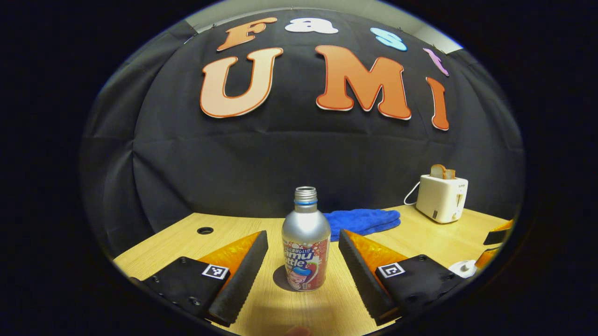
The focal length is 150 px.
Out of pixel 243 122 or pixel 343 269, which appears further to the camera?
pixel 243 122

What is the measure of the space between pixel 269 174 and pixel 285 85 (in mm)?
313

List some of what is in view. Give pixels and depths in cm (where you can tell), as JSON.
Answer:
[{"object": "dark round coaster", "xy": [282, 281], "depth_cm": 17.7}, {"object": "table", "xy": [434, 238]}]

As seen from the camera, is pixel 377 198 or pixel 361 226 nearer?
pixel 361 226

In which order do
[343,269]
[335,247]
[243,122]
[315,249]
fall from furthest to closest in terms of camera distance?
[243,122]
[335,247]
[343,269]
[315,249]

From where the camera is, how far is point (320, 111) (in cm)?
39.7

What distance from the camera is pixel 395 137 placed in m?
0.429

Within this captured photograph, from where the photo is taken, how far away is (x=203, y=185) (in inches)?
17.00

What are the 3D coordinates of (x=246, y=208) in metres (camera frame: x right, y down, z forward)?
(-0.168, 0.141, 0.447)

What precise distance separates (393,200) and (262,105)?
0.598 metres

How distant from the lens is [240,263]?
0.086 metres

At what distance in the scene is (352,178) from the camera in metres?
0.446

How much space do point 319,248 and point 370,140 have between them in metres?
0.398

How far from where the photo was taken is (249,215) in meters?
0.453

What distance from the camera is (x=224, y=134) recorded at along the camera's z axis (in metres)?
0.407

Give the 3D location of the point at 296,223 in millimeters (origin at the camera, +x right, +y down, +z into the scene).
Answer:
(-3, 64, 147)

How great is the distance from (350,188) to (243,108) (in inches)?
17.18

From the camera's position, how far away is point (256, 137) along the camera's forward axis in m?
0.405
